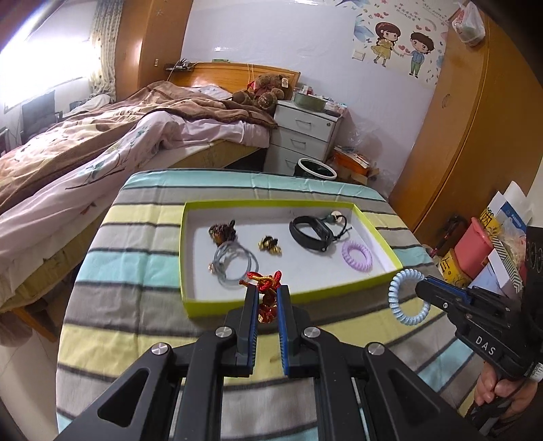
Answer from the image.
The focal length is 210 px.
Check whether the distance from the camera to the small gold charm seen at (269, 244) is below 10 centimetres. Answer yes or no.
no
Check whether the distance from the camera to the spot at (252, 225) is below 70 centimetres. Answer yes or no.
yes
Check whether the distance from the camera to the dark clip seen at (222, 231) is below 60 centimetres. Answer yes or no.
yes
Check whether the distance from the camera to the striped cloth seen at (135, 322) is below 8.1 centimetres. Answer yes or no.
no
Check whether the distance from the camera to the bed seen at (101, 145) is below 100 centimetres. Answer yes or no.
yes
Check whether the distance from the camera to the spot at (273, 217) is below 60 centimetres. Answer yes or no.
yes
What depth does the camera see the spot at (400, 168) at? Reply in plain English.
Maybe 142.0 centimetres.
